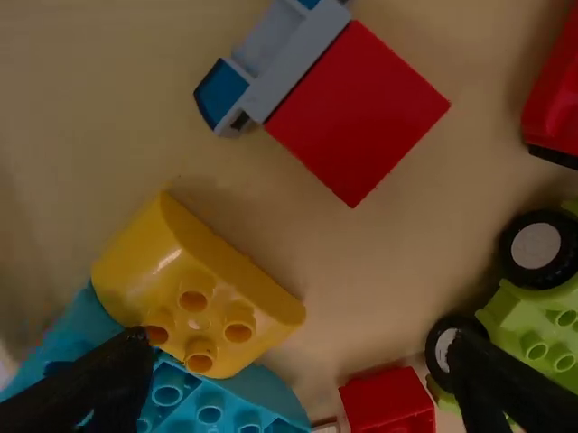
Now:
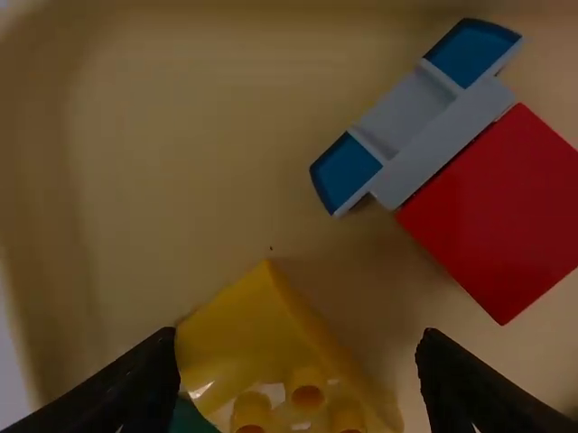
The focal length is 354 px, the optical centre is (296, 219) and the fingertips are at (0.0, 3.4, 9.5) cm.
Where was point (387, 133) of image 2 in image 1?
[258, 58]
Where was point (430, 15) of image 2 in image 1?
out of view
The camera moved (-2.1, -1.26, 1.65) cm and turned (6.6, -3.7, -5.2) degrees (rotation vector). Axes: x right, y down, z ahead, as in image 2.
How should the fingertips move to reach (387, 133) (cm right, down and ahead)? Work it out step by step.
Same point in image 1: (258, 58)
Lens distortion: small
Corrected for the turn = (258, 58) rotated by (-6.6, 3.7, 5.2) degrees = (294, 104)
Disparity in x = 294 - 387 = -93 px
Pixels from centre = 294 - 296 = -2 px
Depth = (focal length * move right - pixels from centre * move ahead) / disparity = (354 * (-2.1) - (-2) * 1.65) / (-93) = (-743.4 - (-3.3)) / (-93) = -740.1 / (-93) = 8.0 cm
Right of the camera = (x - centre x) * depth / focal length = (387 - 296) * 8.0 / 354 = 2.1 cm
Down from the camera = (y - centre y) * depth / focal length = (133 - 219) * 8.0 / 354 = -1.9 cm
Offset = (right, down, depth) - fingertips = (2.1, -1.9, 8.0) - (0.0, 3.4, 9.5) = (2.1, -5.3, -1.5) cm
Would closing now pinch that exact spot? no
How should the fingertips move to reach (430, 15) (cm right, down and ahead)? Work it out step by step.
Same point in image 1: out of view, so can't triangulate
Estimated depth: about 8.1 cm
Right of the camera = (x - centre x) * depth / focal length = (430 - 296) * 8.1 / 354 = 3.1 cm
Down from the camera = (y - centre y) * depth / focal length = (15 - 219) * 8.1 / 354 = -4.7 cm
Offset = (right, down, depth) - fingertips = (3.1, -4.7, 8.1) - (0.0, 3.4, 9.5) = (3.1, -8.1, -1.4) cm
Would closing now pinch that exact spot? no
